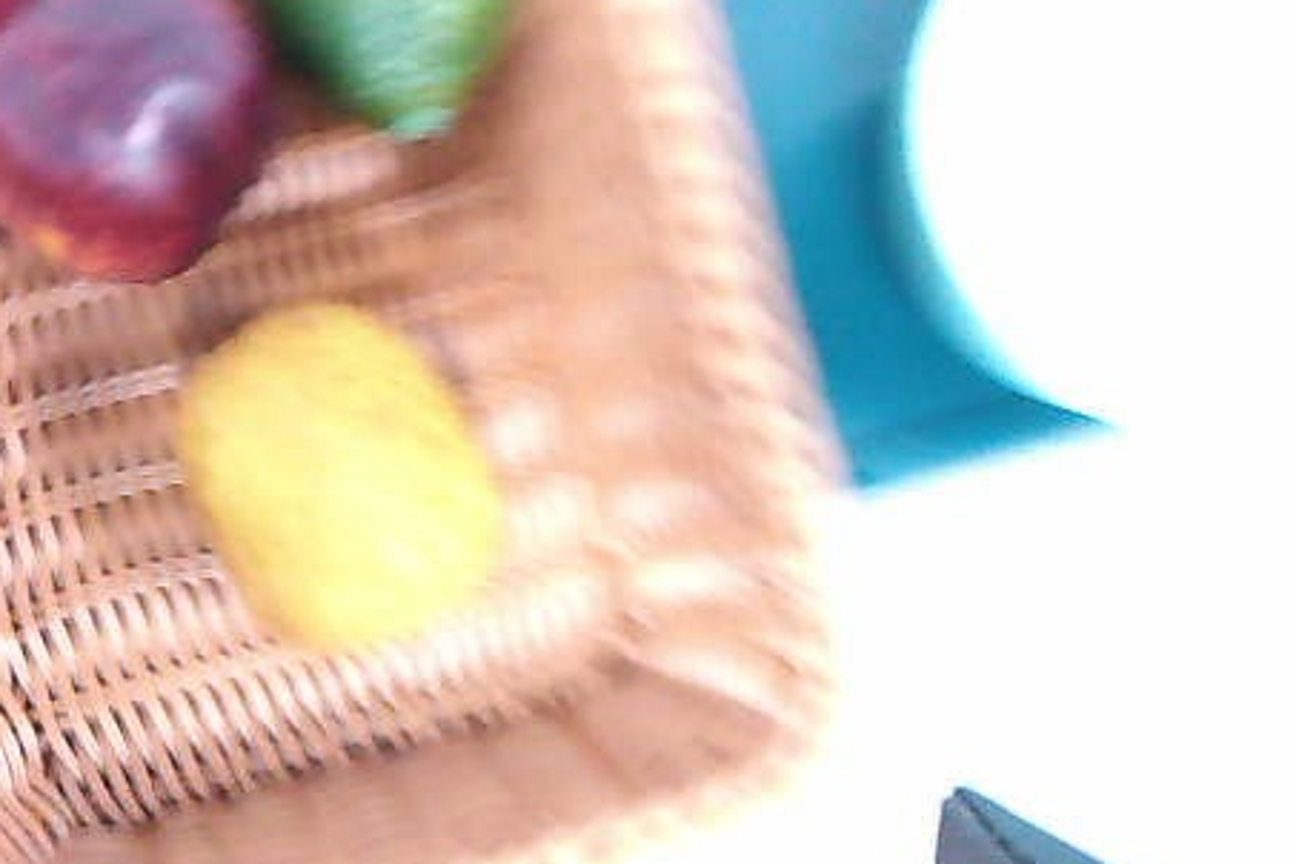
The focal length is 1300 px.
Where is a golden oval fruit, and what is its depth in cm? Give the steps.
Pixel: (341, 476)
Edges: (263, 316), (416, 636)
Size in the image = √((416 - 263)² + (636 - 316)²) = 355 px
Real size ≈ 6.8 cm
Depth = focal length · real size / size in the image = 1300 · 6.8 / 355 = 24.9 cm
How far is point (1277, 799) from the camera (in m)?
0.305
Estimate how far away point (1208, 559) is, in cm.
30.9
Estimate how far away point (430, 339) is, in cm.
29.1
